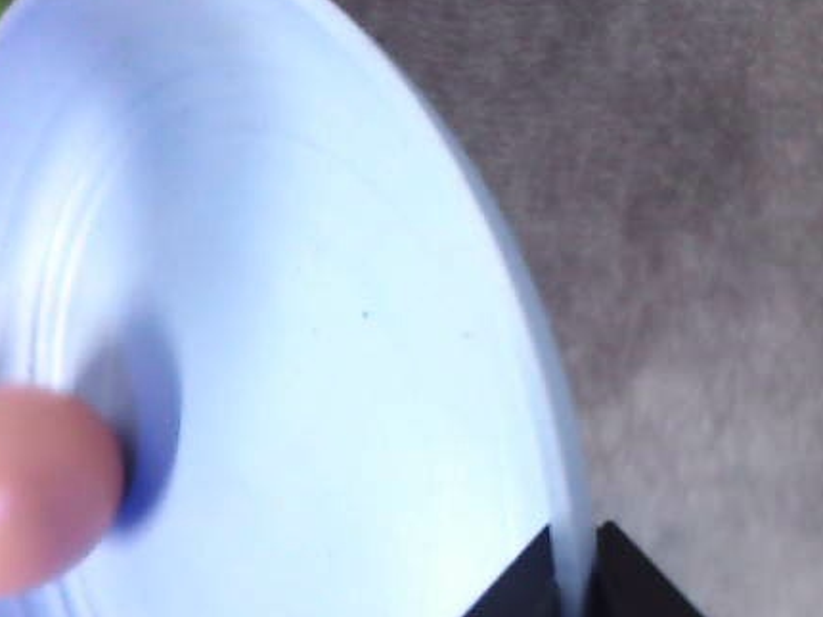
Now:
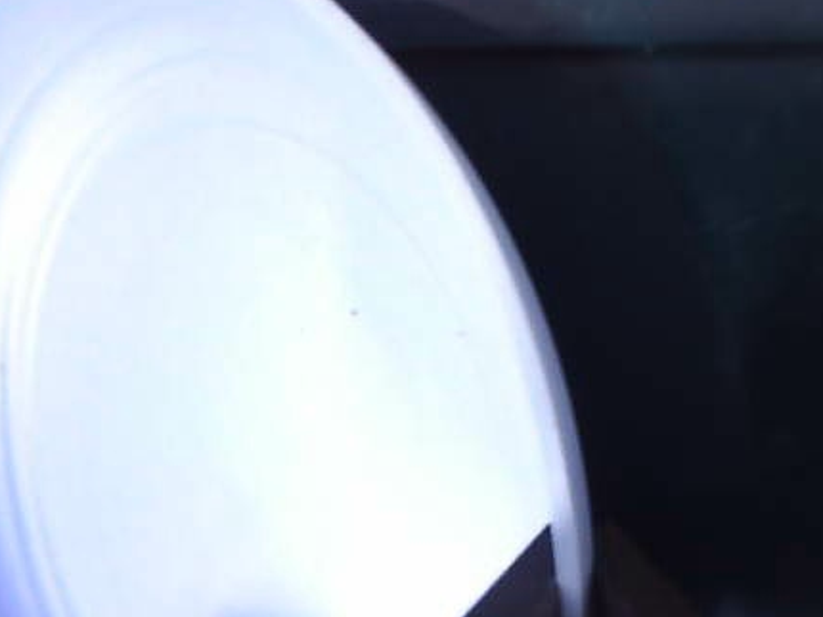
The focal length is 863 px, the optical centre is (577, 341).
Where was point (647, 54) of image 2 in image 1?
out of view
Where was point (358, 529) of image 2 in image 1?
out of view
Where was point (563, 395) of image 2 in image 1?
moved
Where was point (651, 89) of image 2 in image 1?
out of view
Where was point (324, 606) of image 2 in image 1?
out of view
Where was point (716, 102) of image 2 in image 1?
out of view
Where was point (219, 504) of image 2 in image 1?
out of view
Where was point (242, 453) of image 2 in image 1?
out of view
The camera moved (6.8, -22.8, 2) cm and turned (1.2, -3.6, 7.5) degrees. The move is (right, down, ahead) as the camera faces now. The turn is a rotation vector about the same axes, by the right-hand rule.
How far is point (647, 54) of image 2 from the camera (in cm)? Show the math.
In image 1: out of view, so can't triangulate
Estimated depth ≈ 11.4 cm
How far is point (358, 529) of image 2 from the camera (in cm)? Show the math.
In image 1: out of view, so can't triangulate
Estimated depth ≈ 15.3 cm
